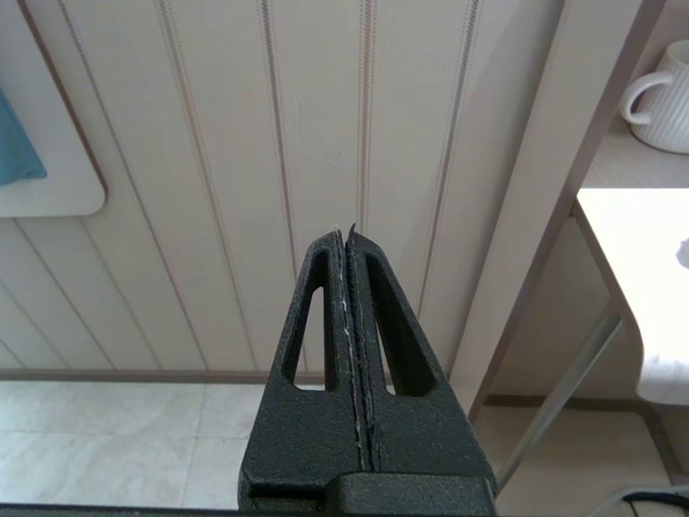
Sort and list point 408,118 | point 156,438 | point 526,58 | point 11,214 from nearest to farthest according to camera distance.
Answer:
point 526,58 → point 408,118 → point 11,214 → point 156,438

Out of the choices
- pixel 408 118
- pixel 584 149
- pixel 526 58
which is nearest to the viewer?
pixel 584 149

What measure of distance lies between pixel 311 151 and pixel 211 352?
605mm

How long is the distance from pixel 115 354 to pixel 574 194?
1021mm

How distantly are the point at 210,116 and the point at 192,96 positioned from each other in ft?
0.119

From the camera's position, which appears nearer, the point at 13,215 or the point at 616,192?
the point at 616,192

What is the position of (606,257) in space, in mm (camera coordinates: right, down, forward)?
(246, -1, 463)

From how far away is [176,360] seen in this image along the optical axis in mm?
1106

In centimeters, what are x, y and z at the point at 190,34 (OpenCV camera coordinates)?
(-19.2, -27.9, 56.8)

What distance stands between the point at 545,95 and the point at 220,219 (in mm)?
511

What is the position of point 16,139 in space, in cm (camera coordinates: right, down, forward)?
(-47.1, -17.1, 63.0)

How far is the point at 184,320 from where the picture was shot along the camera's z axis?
3.252 feet

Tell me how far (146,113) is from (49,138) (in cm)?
15.4

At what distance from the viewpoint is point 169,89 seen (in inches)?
24.26

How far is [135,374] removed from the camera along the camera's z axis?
1.141 meters

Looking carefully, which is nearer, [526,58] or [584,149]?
[584,149]

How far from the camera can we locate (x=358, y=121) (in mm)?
664

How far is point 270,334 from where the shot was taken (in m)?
1.032

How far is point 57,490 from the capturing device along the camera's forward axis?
0.988m

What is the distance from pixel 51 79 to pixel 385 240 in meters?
0.559

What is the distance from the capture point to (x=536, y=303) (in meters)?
0.920

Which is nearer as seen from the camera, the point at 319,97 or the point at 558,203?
the point at 558,203

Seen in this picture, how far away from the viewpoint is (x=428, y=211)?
783 mm
